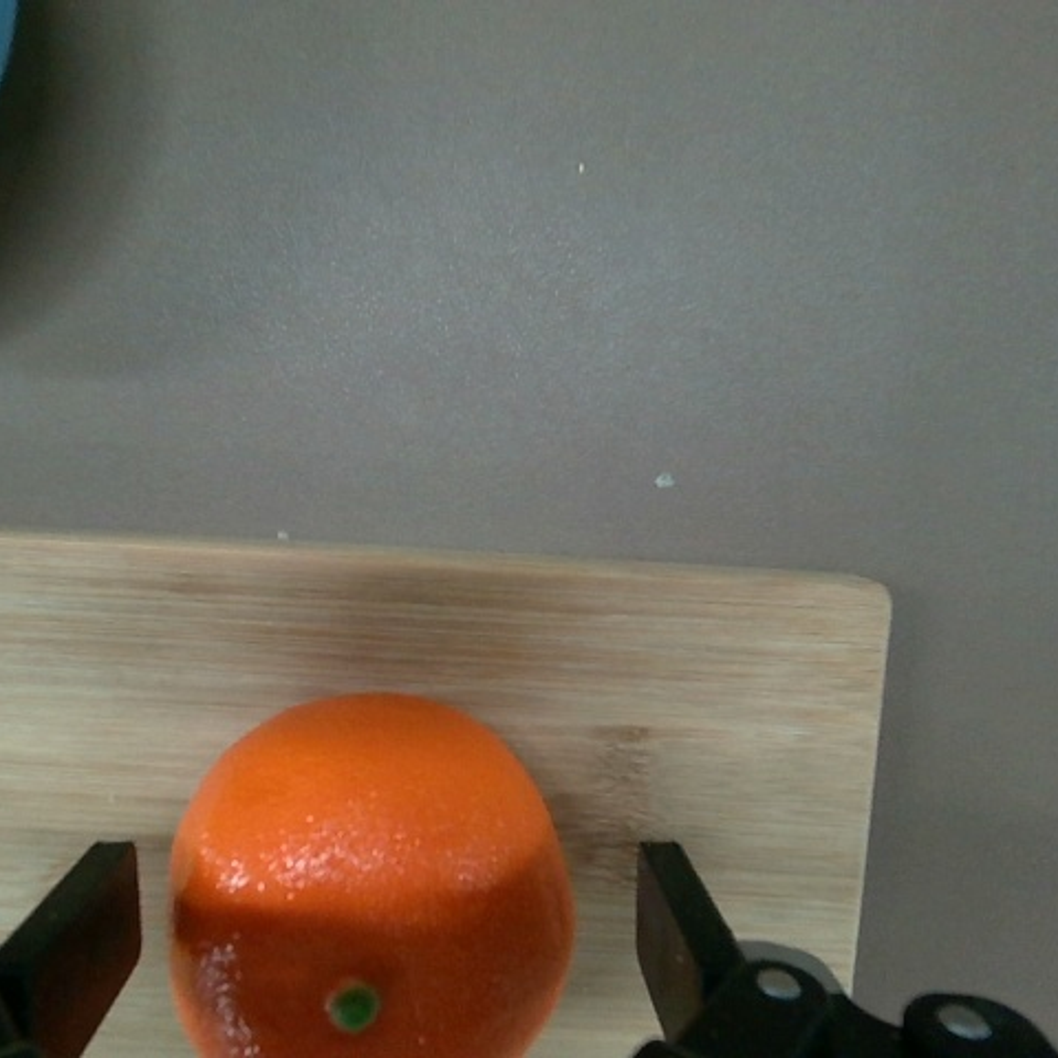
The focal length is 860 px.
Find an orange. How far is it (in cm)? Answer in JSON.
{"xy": [375, 898], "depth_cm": 13.8}
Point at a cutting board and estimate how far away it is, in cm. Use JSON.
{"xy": [62, 684], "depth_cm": 18.8}
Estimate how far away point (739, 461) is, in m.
0.20
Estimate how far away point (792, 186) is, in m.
0.19
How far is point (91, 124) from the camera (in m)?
0.19
